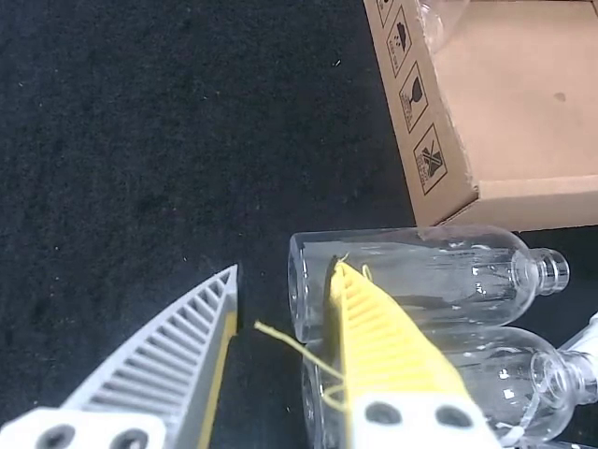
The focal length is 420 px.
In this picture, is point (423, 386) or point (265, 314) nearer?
point (423, 386)

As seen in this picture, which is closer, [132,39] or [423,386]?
[423,386]

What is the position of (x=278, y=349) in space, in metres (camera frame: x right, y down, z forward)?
(-0.004, 0.056, 0.183)

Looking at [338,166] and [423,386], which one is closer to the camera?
[423,386]

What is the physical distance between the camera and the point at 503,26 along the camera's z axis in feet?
0.870

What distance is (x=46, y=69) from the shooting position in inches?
9.11

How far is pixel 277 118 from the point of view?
0.230 metres

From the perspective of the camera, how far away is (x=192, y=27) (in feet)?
0.826

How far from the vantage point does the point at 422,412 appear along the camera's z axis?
0.075 metres

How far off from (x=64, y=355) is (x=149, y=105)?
0.424 feet

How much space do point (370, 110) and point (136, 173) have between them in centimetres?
12.9

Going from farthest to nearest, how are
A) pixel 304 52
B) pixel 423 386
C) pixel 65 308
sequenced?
pixel 304 52
pixel 65 308
pixel 423 386

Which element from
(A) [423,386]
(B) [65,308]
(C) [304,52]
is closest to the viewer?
(A) [423,386]

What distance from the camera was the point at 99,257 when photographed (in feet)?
0.631

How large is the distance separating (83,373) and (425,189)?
0.559 feet

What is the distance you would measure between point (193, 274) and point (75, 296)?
51mm

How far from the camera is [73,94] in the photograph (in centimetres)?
22.7

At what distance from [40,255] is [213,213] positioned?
0.078m

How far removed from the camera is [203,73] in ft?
0.785

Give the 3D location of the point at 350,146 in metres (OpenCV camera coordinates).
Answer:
(0.033, -0.039, 0.226)

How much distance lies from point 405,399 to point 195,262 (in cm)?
13.5

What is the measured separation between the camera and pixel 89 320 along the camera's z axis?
18.1 centimetres

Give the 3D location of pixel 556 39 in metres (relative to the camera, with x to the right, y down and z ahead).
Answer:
(0.170, -0.114, 0.269)
